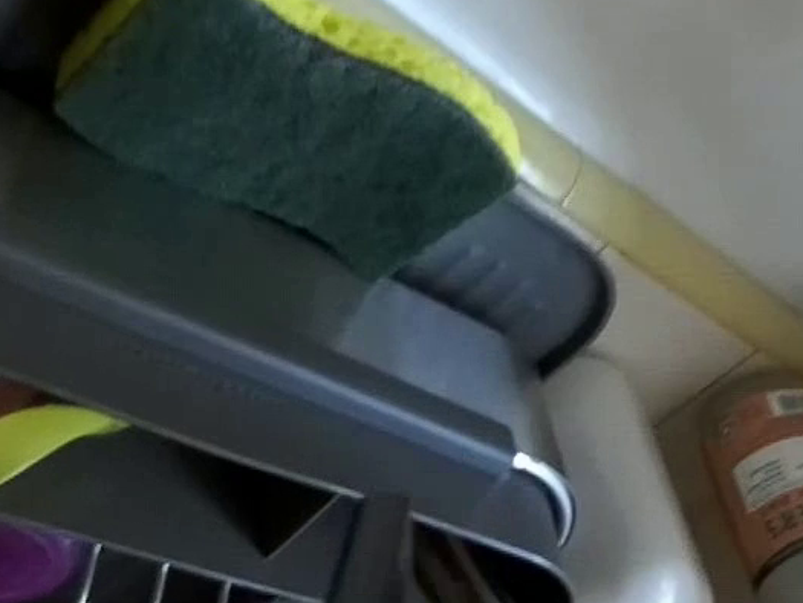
Prompt: Quick question, how long is the sponge at pixel (245, 92), in m? Digits only.
Response: 0.115

Prompt: How far off is the sponge at pixel (245, 92) from whoever took this picture, in m? Digits only.
Response: 0.306

